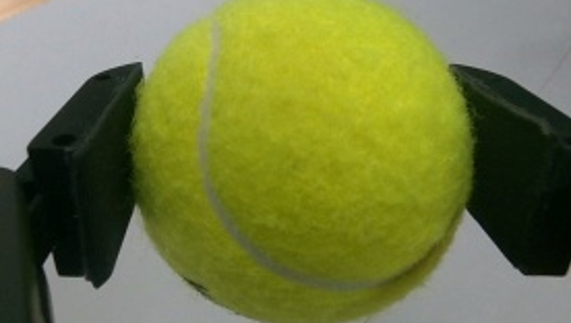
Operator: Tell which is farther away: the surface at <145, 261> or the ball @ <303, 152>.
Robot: The surface at <145, 261> is farther.
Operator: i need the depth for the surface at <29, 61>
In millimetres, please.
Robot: I'd say 272 mm.
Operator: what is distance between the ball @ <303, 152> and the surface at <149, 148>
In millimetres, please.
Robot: Around 28 mm, point to point.
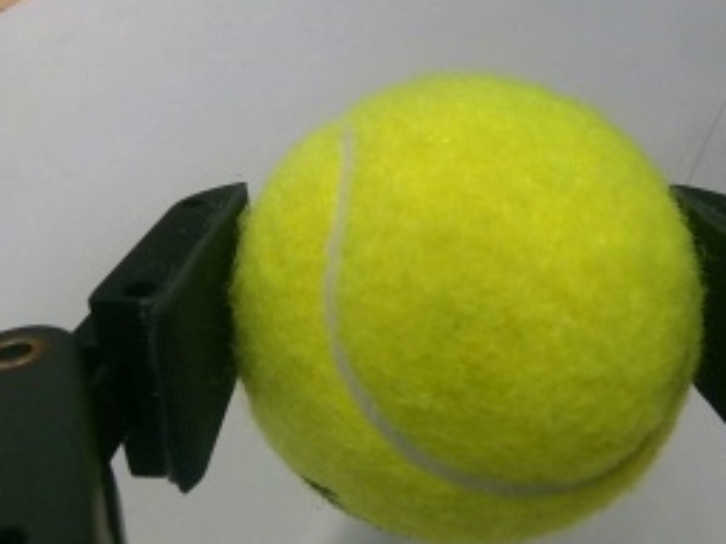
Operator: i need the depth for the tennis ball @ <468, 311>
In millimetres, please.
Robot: I'd say 59 mm.
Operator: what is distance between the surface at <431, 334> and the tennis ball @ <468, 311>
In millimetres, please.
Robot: Around 4 mm, point to point.
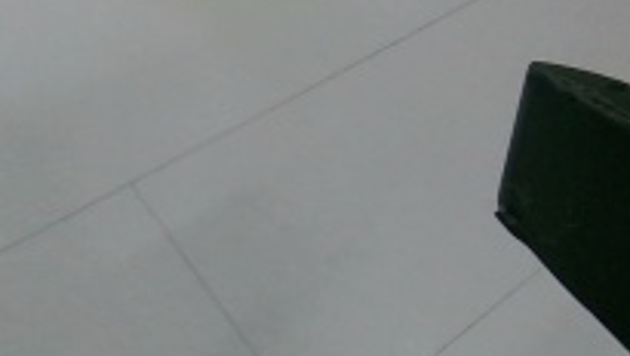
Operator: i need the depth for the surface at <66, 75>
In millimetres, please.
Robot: I'd say 216 mm.
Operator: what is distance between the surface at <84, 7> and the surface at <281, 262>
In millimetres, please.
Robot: Around 120 mm, point to point.
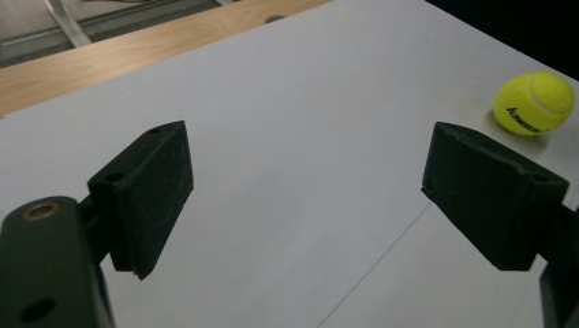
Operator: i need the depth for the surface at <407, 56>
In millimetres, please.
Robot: I'd say 402 mm.
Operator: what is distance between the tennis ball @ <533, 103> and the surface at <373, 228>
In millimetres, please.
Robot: Around 215 mm, point to point.
